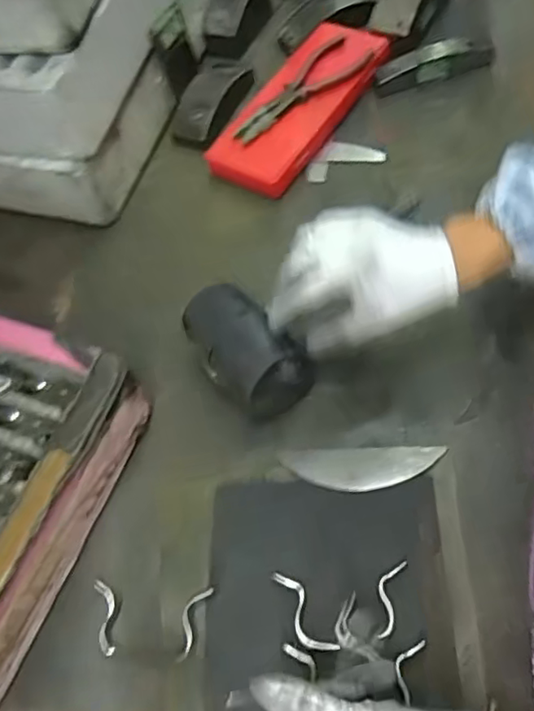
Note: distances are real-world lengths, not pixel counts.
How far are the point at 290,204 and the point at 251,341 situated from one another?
0.233 meters

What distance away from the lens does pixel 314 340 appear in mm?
460

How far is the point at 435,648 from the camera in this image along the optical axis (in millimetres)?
406

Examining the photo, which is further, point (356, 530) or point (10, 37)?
point (10, 37)

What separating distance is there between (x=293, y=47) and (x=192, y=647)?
0.702 metres

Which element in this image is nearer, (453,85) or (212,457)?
(212,457)

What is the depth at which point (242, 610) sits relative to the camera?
0.442 m

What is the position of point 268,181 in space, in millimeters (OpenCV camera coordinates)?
(2, -193, 657)

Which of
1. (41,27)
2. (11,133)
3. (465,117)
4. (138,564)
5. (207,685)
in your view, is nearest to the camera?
(207,685)

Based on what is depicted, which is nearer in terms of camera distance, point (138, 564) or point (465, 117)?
point (138, 564)

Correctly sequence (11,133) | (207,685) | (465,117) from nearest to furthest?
(207,685) → (11,133) → (465,117)

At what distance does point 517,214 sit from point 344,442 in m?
0.227

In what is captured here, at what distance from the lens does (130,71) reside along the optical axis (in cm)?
64.3

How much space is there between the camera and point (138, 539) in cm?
49.2

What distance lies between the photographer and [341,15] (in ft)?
2.455

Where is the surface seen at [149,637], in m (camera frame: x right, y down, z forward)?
(-0.089, 0.214, 0.453)

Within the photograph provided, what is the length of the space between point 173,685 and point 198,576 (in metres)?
0.076

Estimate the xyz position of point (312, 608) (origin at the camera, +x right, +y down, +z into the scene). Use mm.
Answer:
(33, 184, 429)

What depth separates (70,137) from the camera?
1.937ft

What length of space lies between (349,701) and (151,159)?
24.13 inches

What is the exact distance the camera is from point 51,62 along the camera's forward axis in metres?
0.540

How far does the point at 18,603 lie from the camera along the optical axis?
441mm

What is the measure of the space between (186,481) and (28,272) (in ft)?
1.080
